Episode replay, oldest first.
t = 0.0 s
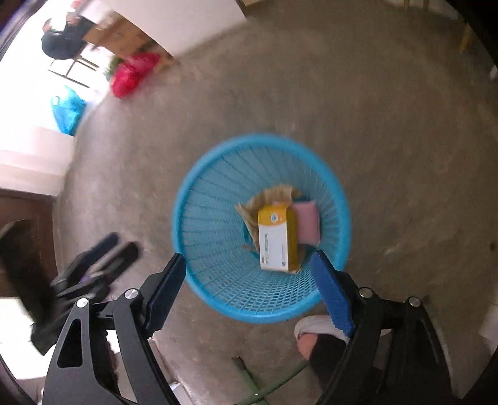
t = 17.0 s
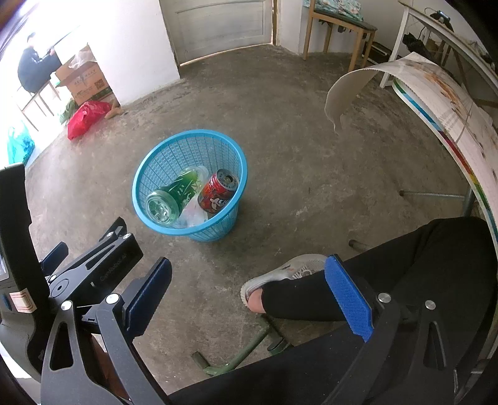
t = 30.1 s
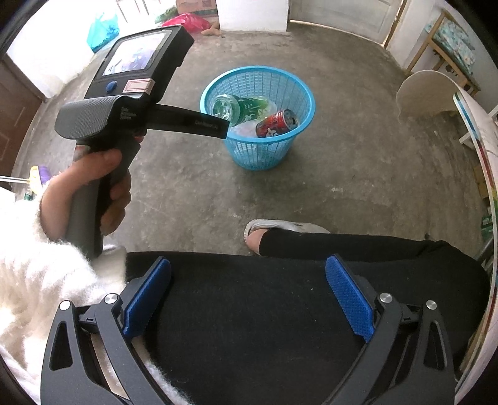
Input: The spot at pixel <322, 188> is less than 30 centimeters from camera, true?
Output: No.
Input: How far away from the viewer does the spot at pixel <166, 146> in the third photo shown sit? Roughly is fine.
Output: 58 centimeters.
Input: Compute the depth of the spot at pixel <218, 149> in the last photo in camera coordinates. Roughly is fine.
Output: 57 centimeters.
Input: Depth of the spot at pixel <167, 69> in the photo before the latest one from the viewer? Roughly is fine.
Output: 80 centimeters.
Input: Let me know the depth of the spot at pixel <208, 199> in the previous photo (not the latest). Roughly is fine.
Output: 40 centimeters.
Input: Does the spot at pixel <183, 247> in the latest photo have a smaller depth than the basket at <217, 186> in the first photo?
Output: No.
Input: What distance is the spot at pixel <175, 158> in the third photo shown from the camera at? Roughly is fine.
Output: 57 centimeters.
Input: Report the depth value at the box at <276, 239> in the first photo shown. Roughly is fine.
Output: 35 centimeters.
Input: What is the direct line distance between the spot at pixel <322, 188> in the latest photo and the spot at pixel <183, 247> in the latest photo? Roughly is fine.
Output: 43 centimeters.
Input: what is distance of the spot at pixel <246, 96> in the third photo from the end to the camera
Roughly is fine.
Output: 50 centimeters.
